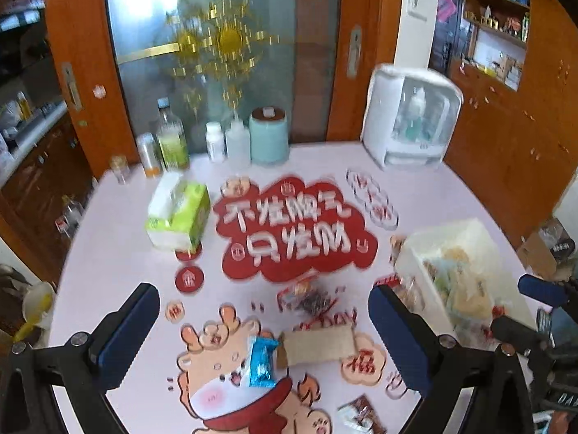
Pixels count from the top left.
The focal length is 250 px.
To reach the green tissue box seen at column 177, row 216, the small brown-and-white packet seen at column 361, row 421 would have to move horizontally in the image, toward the left.
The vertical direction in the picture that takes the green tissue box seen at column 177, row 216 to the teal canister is up.
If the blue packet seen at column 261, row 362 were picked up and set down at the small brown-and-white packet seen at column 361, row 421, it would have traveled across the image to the right.
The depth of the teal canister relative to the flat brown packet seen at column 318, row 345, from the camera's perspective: farther.
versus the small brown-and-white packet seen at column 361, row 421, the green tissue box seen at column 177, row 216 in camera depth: farther
